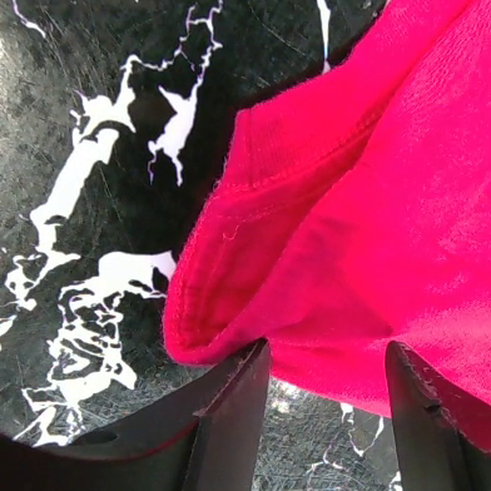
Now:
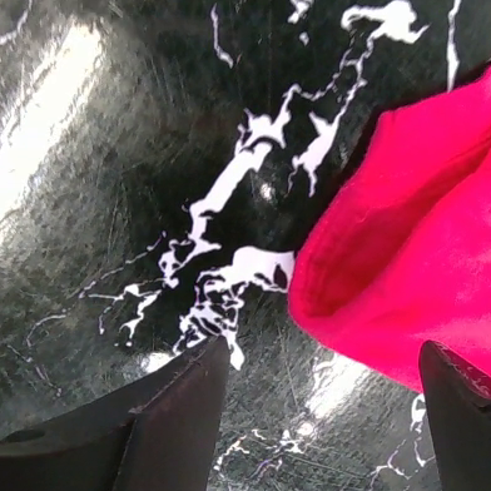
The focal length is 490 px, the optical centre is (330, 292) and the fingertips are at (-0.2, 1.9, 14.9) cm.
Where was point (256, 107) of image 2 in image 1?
[88, 85]
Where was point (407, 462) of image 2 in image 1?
[344, 455]
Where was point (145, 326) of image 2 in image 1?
[6, 357]
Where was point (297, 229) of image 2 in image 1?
[170, 226]
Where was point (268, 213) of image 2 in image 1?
[131, 211]
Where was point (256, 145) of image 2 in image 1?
[98, 133]
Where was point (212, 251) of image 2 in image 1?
[70, 262]
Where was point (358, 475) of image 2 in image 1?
[293, 476]
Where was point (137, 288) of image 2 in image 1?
out of view
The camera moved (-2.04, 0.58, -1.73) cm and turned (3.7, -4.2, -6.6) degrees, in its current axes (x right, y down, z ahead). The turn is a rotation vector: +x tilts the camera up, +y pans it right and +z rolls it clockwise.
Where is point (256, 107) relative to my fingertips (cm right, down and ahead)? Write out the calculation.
In image 1: (88, 85)
Lens distortion: small
Corrected for the turn = (88, 85) rotated by (-3.7, 4.2, 6.6) degrees = (158, 104)
Disparity in x = 158 − 256 = -98 px
Pixels from centre = 158 − 330 = -172 px
Depth = (focal length × move right − pixels from centre × move ahead) ÷ disparity = (490 × (-2.04) − (-172) × (-1.73)) ÷ (-98) = (-999.6 − 297.56) ÷ (-98) = -1297.16 ÷ (-98) = 13.2 cm
Right of the camera = (x − centre x) × depth ÷ focal length = (256 − 330) × 13.2 ÷ 490 = -2.0 cm
Down from the camera = (y − centre y) × depth ÷ focal length = (107 − 292) × 13.2 ÷ 490 = -5.0 cm
Offset = (right, down, depth) − fingertips = (-2.0, -5.0, 13.2) − (-0.2, 1.9, 14.9) = (-1.8, -6.9, -1.7) cm
Would the fingertips close on that exact spot? no
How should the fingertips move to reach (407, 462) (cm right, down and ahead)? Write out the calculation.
In image 1: (344, 455)
Lens distortion: small
Corrected for the turn = (344, 455) rotated by (-3.7, 4.2, 6.6) degrees = (360, 494)
Disparity in x = 360 − 407 = -47 px
Pixels from centre = 360 − 330 = 30 px
Depth = (focal length × move right − pixels from centre × move ahead) ÷ disparity = (490 × (-2.04) − 30 × (-1.73)) ÷ (-47) = (-999.6 − (-51.9)) ÷ (-47) = -947.7 ÷ (-47) = 20.2 cm
Right of the camera = (x − centre x) × depth ÷ focal length = (407 − 330) × 20.2 ÷ 490 = 3.2 cm
Down from the camera = (y − centre y) × depth ÷ focal length = (462 − 292) × 20.2 ÷ 490 = 7.0 cm
Offset = (right, down, depth) − fingertips = (3.2, 7.0, 20.2) − (-0.2, 1.9, 14.9) = (3.4, 5.1, 5.3) cm
Would the fingertips close on that exact spot? no
